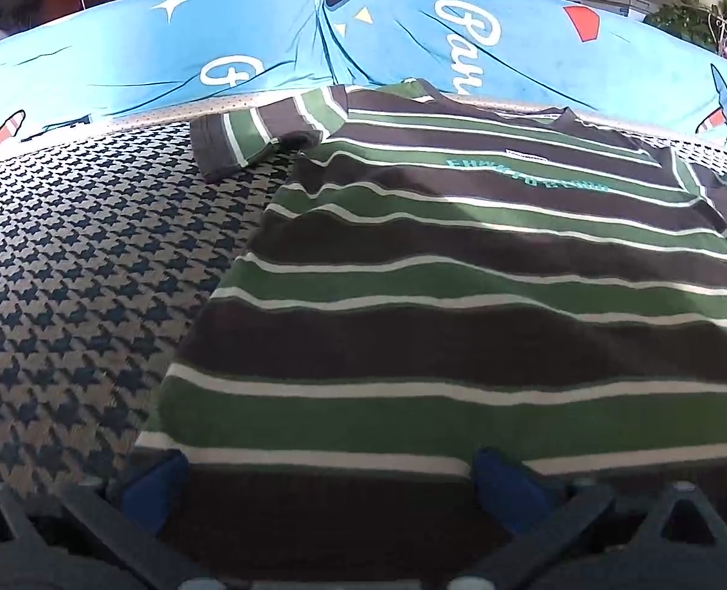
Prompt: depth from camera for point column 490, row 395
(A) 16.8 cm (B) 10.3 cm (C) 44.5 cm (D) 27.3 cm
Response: A

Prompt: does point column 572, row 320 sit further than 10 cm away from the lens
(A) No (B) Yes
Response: B

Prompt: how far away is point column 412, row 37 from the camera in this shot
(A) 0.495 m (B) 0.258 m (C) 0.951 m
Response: A

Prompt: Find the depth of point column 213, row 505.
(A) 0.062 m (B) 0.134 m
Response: B

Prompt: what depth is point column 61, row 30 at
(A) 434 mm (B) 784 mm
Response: A

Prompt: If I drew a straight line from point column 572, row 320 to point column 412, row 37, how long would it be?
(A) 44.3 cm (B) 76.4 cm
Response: A

